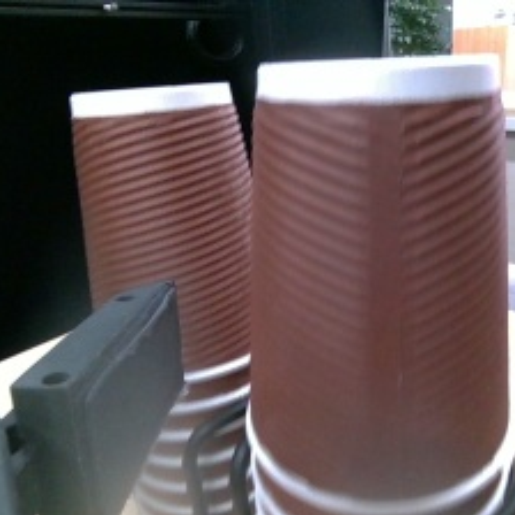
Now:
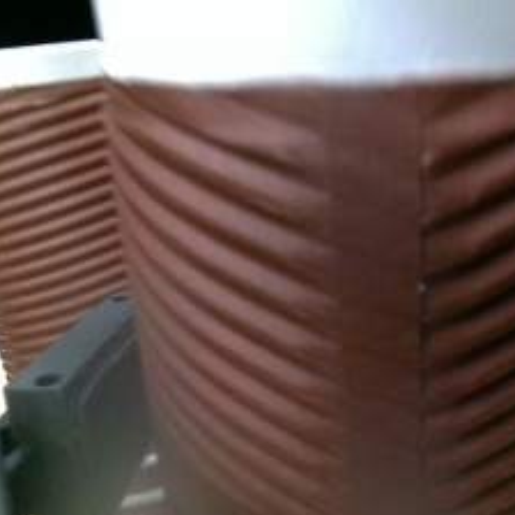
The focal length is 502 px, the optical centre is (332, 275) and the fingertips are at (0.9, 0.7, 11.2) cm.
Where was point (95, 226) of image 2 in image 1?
[178, 214]
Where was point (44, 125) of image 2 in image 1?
[153, 135]
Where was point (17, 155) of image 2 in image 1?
[133, 154]
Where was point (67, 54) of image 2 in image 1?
[179, 92]
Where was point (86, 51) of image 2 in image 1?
[191, 91]
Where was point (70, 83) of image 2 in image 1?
[178, 111]
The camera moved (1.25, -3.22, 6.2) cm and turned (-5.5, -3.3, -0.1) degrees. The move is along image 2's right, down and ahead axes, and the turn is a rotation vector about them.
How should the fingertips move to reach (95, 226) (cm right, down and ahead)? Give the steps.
Same point in image 1: (178, 214)
Lens distortion: small
Without the rotation = (178, 214) rotated by (5.5, 3.3, 0.1) degrees = (207, 165)
Disparity in x = 207 - 95 = 112 px
Pixels from centre = 207 - 332 = -125 px
Depth = (focal length × move right - pixels from centre × move ahead) / disparity = (502 × 1.25 - (-125) × 6.2) / 112 = (627.5 - (-775)) / 112 = 1402.5 / 112 = 12.5 cm
Right of the camera = (x - centre x) × depth / focal length = (95 - 332) × 12.5 / 502 = -5.9 cm
Down from the camera = (y - centre y) × depth / focal length = (226 - 275) × 12.5 / 502 = -1.2 cm
From the fingertips = (right, down, depth) - fingertips = (-5.9, -1.2, 12.5) - (0.9, 0.7, 11.2) = (-6.8, -1.9, 1.3) cm
Between the fingers? no
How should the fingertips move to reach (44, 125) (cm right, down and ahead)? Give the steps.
Same point in image 1: (153, 135)
Lens distortion: small
Without the rotation = (153, 135) rotated by (5.5, 3.3, 0.1) degrees = (180, 84)
Disparity in x = 180 - 44 = 136 px
Pixels from centre = 180 - 332 = -152 px
Depth = (focal length × move right - pixels from centre × move ahead) / disparity = (502 × 1.25 - (-152) × 6.2) / 136 = (627.5 - (-942.4)) / 136 = 1569.9 / 136 = 11.5 cm
Right of the camera = (x - centre x) × depth / focal length = (44 - 332) × 11.5 / 502 = -6.6 cm
Down from the camera = (y - centre y) × depth / focal length = (125 - 275) × 11.5 / 502 = -3.4 cm
From the fingertips = (right, down, depth) - fingertips = (-6.6, -3.4, 11.5) - (0.9, 0.7, 11.2) = (-7.5, -4.1, 0.3) cm
Between the fingers? no
